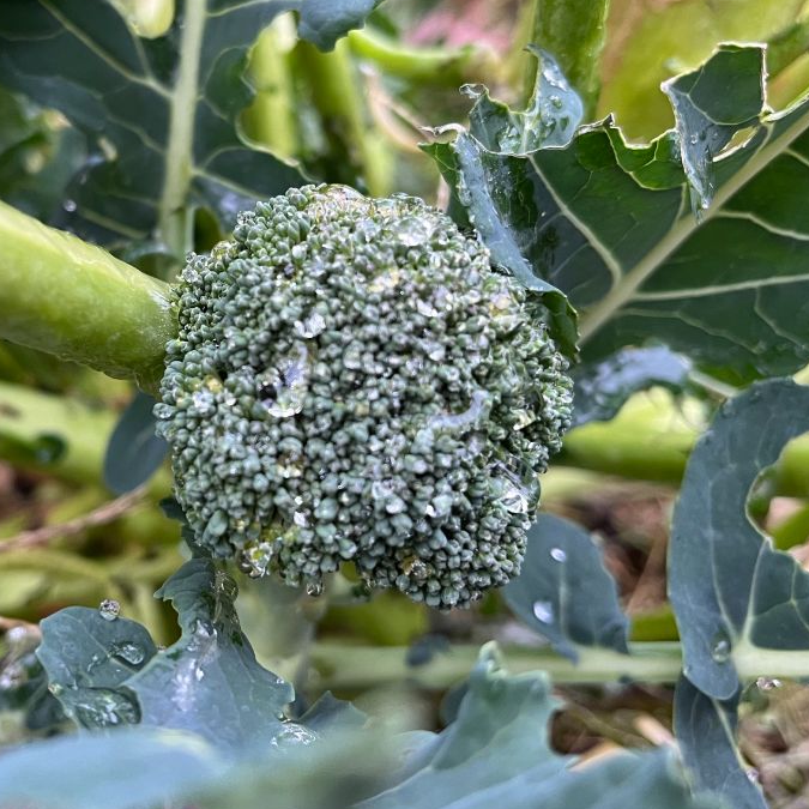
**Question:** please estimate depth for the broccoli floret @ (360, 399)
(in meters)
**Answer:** Approximately 0.169 m

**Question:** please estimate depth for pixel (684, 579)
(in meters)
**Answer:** Approximately 0.201 m

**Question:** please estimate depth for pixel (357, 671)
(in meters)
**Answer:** Approximately 0.243 m

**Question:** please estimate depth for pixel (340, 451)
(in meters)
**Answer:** Approximately 0.169 m

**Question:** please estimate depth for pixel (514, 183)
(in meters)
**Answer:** Approximately 0.193 m

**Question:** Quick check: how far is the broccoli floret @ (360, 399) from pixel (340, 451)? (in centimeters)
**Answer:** Approximately 0.7 cm

